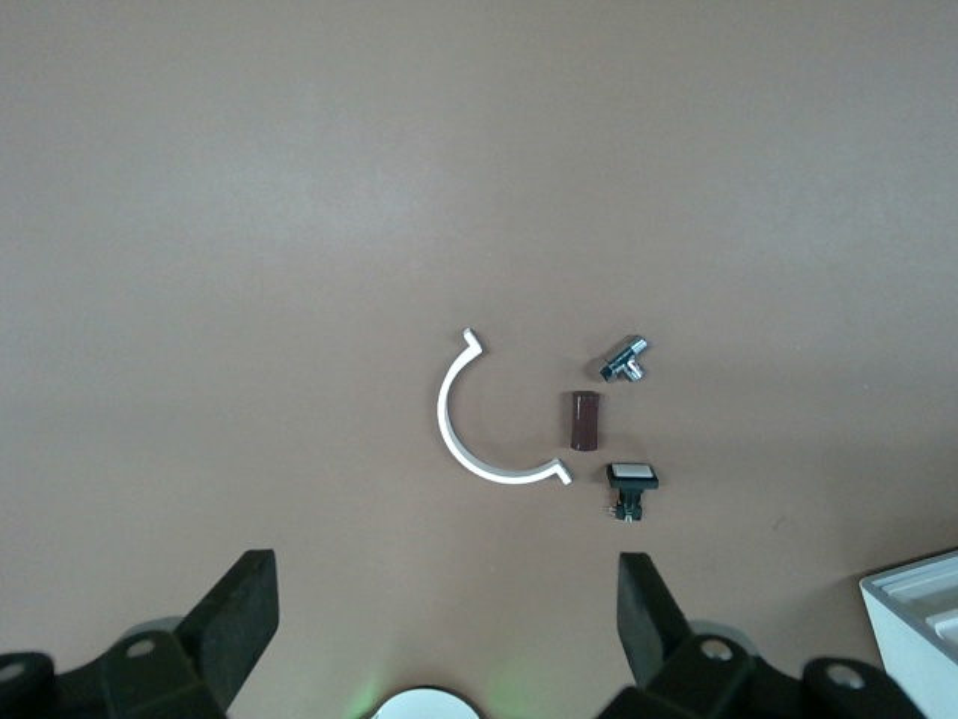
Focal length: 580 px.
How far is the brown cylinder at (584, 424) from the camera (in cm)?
61.9
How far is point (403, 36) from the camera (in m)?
0.586
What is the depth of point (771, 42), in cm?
56.7
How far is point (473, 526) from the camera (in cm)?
67.0
